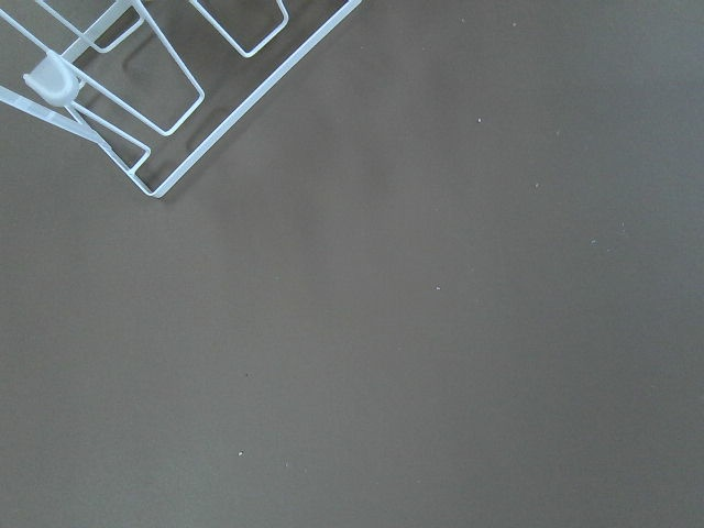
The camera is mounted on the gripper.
What's the depth to the point at x=204, y=485? (in inches) Tell me briefly.
Answer:
Close to 16.0 inches.
The point at x=285, y=418 to the point at x=528, y=485, how far? (in inches) Tell me briefly.
Answer:
Somewhere around 7.7 inches.
Give the depth of the point at x=506, y=259 relative to the camera. (in inches) Answer in a sentence.
Answer:
It's about 15.4 inches away.
In three-dimensional space, how far apart are the point at x=204, y=485 and the point at x=200, y=282? (in inches) Answer in a sentence.
Answer:
They're about 6.4 inches apart.
How far from the camera would you say the point at x=581, y=385 is? (in inches) Tell me briefly.
Answer:
15.4 inches, roughly.
For this image, determine the depth of the point at x=223, y=315. (in inches) Tell me briefly.
Answer:
Approximately 15.9 inches.
Length of the straight line joining the point at x=581, y=385 and the point at x=506, y=259? (in inches) Answer in a sentence.
Answer:
It's about 4.4 inches.
